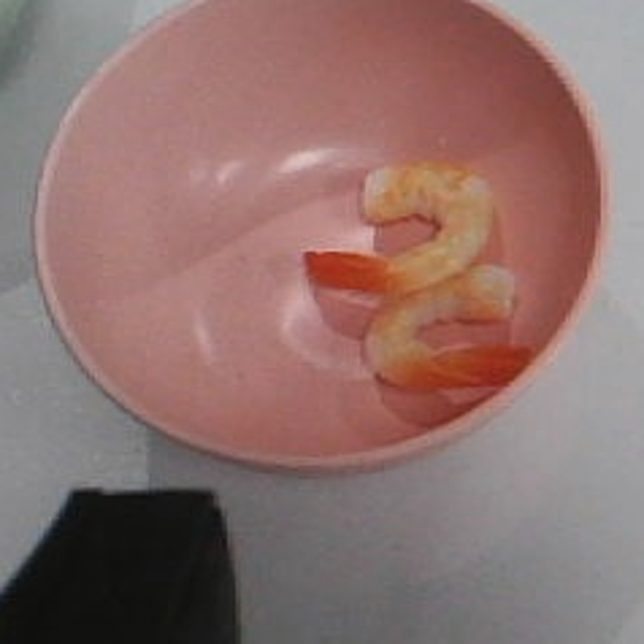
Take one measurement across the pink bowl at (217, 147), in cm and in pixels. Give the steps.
Real size ≈ 13.3 cm
Edges: (36, 219), (604, 219)
Size in the image = 604 - 36 = 568 px
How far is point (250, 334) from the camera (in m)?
0.353
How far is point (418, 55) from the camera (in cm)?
36.1
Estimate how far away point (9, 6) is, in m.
0.361
